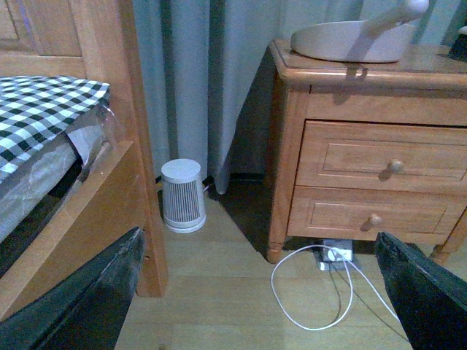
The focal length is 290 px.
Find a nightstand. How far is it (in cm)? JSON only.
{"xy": [365, 168], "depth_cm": 59.0}
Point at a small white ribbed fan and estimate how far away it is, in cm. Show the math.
Location: (182, 195)
Edges: (179, 158), (186, 232)
Size in the image = sqrt((186 - 179)**2 + (232 - 158)**2) = 74 px
Physical size ~ 21.9 cm
Depth = focal length * physical size / size in the image = 290 * 21.9 / 74 = 85.8 cm
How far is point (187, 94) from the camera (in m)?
0.828
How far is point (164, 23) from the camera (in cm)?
76.4
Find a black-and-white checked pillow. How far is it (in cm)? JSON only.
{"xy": [44, 109], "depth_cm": 31.7}
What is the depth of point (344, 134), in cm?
55.6
